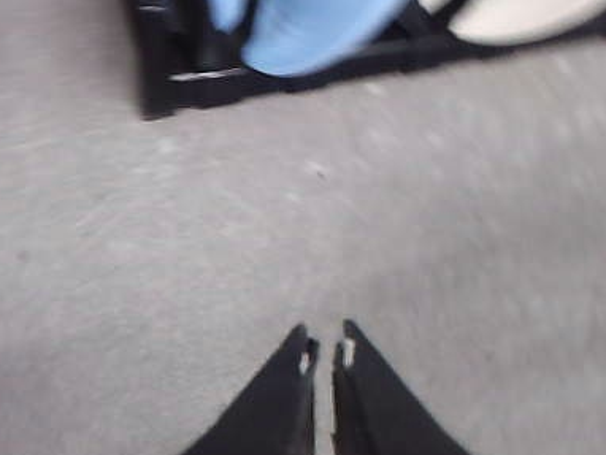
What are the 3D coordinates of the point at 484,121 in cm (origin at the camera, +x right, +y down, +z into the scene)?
(10.5, -6.1, 41.0)

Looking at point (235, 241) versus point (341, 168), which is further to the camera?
point (341, 168)

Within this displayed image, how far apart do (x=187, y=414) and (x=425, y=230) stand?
0.147 m

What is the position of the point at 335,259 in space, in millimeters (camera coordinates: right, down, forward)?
(16, 15, 355)

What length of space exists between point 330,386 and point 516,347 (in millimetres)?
259

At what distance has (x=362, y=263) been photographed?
0.356 meters

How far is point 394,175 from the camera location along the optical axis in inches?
15.07

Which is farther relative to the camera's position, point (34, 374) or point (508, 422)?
point (508, 422)

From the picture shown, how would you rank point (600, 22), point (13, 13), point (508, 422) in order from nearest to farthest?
point (508, 422), point (13, 13), point (600, 22)

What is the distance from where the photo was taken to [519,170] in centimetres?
39.7

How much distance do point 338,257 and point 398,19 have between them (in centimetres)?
14.5

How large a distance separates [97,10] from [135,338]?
192 millimetres

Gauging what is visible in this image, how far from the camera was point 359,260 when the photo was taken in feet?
1.169

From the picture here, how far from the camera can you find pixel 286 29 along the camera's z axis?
14.49 inches

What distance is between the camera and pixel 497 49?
1.397 ft

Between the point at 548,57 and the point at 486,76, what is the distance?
0.162ft

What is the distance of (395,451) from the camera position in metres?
0.086

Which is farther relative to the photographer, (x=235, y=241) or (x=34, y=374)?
(x=235, y=241)

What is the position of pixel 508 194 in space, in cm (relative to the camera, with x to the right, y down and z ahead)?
(11.1, -1.8, 38.8)

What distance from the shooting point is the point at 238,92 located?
0.379 m

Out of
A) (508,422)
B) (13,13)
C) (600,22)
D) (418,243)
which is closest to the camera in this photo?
(508,422)

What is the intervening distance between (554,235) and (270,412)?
0.318 meters

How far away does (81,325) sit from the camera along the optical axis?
0.320m
